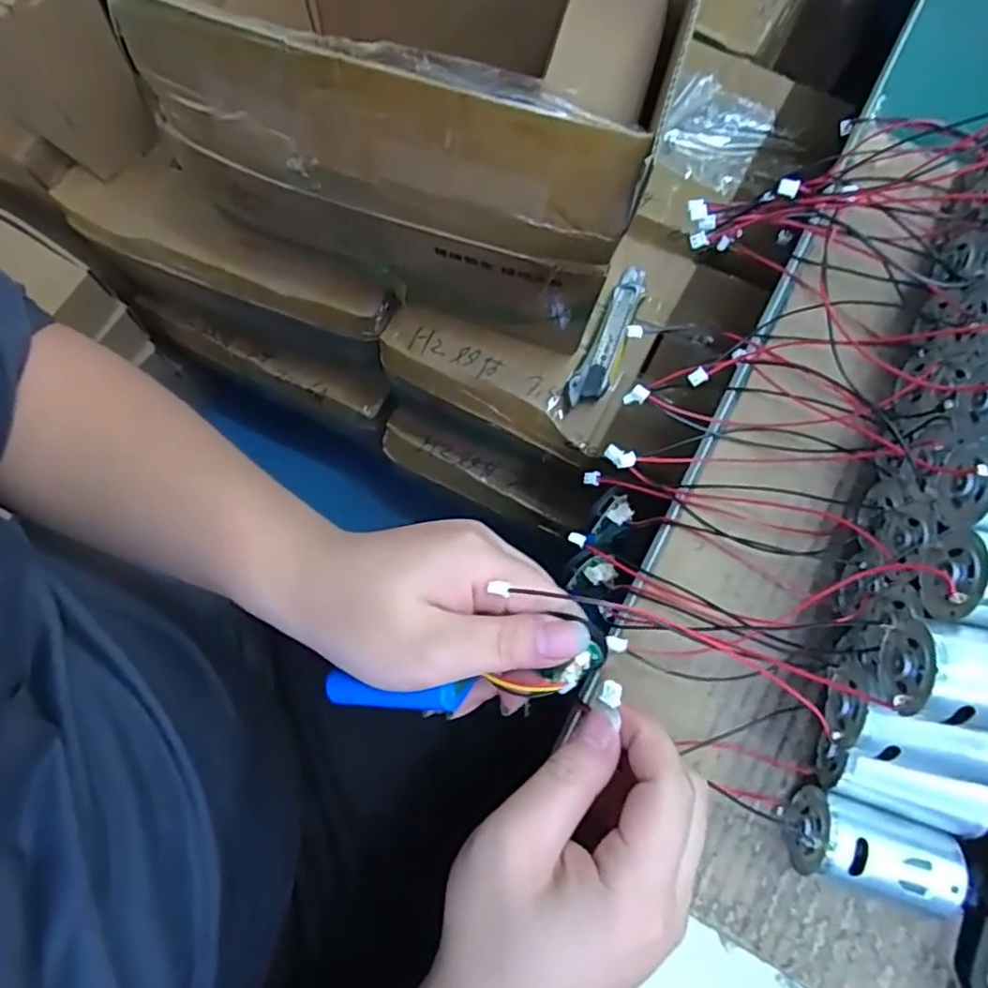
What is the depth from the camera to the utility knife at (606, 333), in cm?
62.1
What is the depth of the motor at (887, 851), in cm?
27.2
